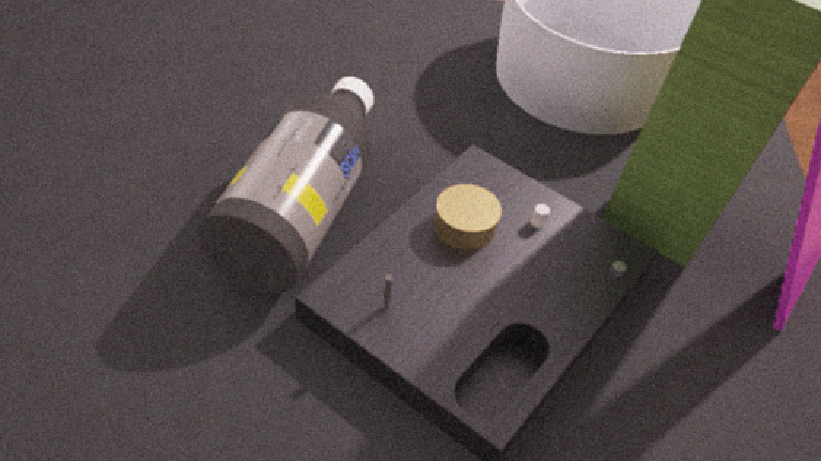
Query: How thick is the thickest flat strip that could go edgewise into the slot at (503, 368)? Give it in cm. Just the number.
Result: 3.1
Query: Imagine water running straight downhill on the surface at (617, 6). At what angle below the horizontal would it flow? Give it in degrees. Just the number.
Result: 85
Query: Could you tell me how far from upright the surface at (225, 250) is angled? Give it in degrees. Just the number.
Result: 0
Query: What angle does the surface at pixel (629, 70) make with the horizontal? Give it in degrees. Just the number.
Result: 89
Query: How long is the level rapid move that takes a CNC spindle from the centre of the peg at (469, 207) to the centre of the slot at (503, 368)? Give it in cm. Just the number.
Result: 10.8
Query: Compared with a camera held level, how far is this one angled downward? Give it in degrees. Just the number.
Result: 48
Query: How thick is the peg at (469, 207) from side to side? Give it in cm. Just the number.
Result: 4.1
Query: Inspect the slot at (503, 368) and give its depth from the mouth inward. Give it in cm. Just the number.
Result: 2.2
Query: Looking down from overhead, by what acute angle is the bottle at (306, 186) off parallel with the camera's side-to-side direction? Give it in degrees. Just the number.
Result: 70
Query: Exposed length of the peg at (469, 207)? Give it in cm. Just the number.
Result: 1.8
